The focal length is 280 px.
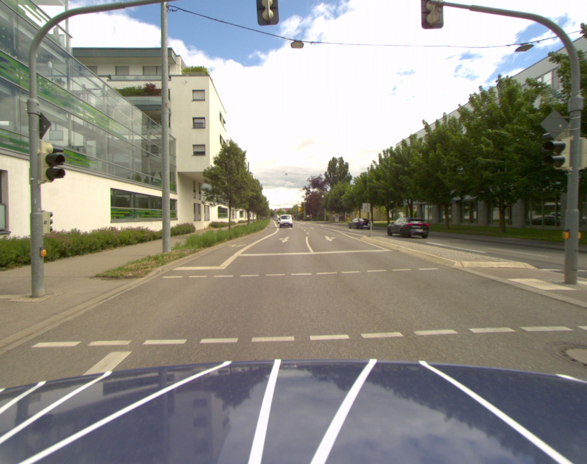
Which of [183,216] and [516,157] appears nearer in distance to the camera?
[516,157]

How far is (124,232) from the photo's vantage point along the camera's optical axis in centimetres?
1598

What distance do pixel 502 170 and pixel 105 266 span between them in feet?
86.8

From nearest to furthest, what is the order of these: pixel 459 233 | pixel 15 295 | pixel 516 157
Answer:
1. pixel 15 295
2. pixel 516 157
3. pixel 459 233

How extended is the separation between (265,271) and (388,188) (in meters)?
35.6

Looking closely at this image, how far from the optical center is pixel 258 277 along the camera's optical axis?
26.5 ft

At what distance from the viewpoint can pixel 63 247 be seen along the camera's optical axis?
10497mm

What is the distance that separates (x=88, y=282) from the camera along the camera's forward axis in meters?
7.44

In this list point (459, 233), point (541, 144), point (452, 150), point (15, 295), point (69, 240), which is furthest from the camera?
point (452, 150)

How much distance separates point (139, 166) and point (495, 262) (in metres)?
28.6

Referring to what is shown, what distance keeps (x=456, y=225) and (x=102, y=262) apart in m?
36.2

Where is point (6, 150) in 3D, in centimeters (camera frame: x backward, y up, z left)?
(-982, 306, 1073)

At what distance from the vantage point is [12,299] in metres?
5.78

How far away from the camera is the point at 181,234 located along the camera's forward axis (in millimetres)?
24933

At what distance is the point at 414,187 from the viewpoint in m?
32.8

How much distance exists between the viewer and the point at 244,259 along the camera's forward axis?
11476 millimetres

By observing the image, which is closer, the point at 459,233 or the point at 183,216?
the point at 459,233

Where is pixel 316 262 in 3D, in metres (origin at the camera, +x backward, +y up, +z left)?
(-10.39, -1.07, -0.80)

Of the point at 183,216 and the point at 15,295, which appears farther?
the point at 183,216

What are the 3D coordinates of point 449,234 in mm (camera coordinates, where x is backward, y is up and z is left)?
(-24991, -125, -13294)

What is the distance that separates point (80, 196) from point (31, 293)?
953 centimetres

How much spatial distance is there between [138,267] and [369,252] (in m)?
9.11

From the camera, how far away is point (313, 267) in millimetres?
9354
